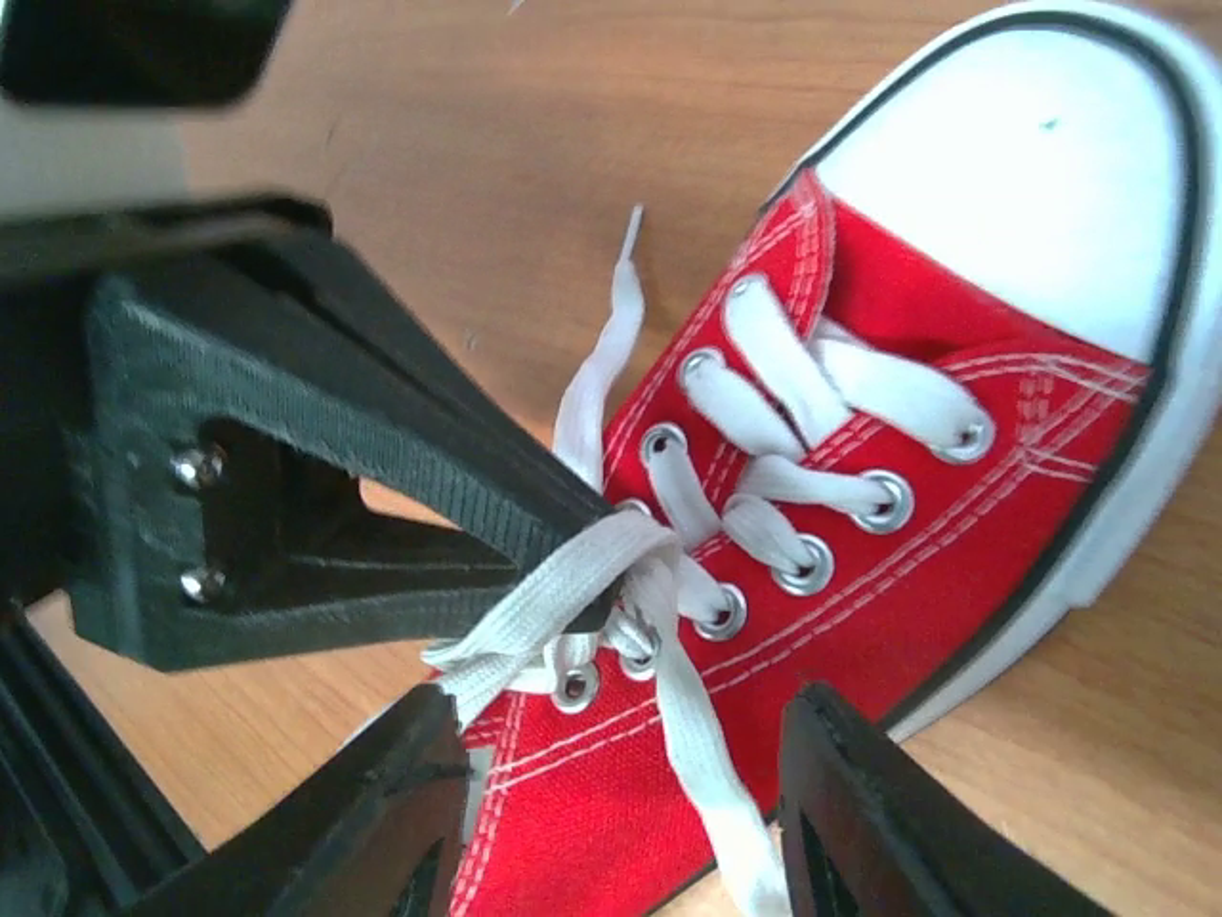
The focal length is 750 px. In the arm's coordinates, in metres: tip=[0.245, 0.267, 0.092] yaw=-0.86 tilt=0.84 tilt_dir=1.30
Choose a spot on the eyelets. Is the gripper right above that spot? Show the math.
Eyelets: pixel (804, 566)
Going straight down, the gripper lands at: (711, 705)
Error right in the picture ~ 0.014 m
Error up in the picture ~ 0.022 m
Picture right, in the arm's axes = (cos(yaw), sin(yaw)) = (cos(-0.86), sin(-0.86)) = (0.652, -0.758)
Picture up, in the arm's axes = (-sin(yaw), cos(yaw)) = (0.758, 0.652)
Move = error right * picture right + error up * picture up = 0.014 * (0.652, -0.758) + 0.022 * (0.758, 0.652) = (0.026, 0.004) m
Goal = tip + move = (0.245, 0.267) + (0.026, 0.004) = (0.271, 0.271) m
Length of the move = sqrt(0.026**2 + 0.004**2) = 0.026 m
Lined up (within 0.02 m)? 0.026 >= 0.02, so no
